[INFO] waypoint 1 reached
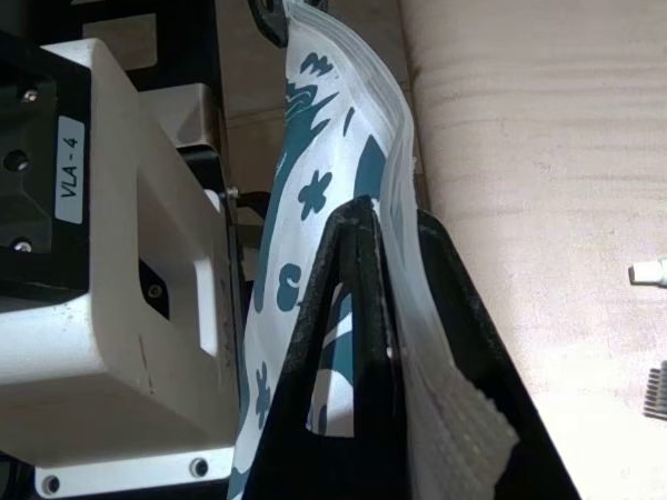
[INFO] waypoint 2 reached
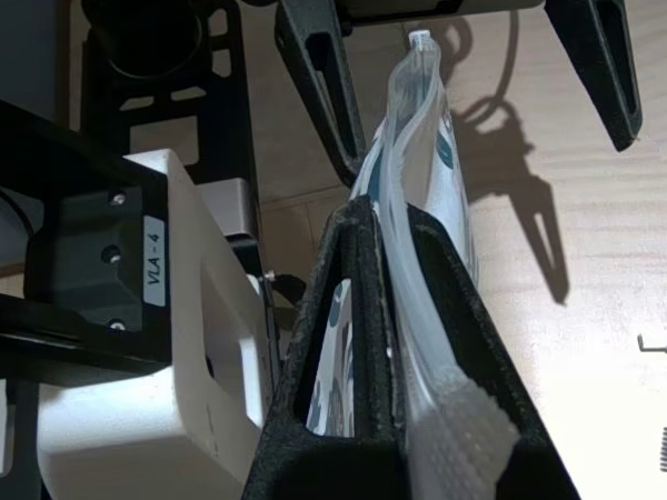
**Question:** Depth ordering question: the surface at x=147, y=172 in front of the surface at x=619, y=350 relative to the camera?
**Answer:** Yes

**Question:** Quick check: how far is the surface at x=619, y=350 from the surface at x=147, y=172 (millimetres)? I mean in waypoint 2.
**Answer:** Roughly 259 mm in a straight line.

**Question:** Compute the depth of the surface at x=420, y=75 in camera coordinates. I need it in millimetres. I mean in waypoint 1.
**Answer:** Approximately 412 mm.

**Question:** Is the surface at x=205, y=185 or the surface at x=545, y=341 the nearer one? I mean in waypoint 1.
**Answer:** The surface at x=545, y=341 is closer to the camera.

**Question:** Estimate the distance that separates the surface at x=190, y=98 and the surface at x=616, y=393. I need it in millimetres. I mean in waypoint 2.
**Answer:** Best guess: 430 mm.

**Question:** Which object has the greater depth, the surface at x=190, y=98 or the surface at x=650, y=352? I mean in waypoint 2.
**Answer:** The surface at x=190, y=98, by depth.

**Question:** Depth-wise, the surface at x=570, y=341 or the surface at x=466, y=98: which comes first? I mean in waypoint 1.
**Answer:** Pretty sure it's the surface at x=570, y=341.

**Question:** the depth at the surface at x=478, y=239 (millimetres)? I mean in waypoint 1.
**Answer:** About 367 mm from the camera.

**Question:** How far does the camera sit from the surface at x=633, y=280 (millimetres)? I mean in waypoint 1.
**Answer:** 343 mm or so.

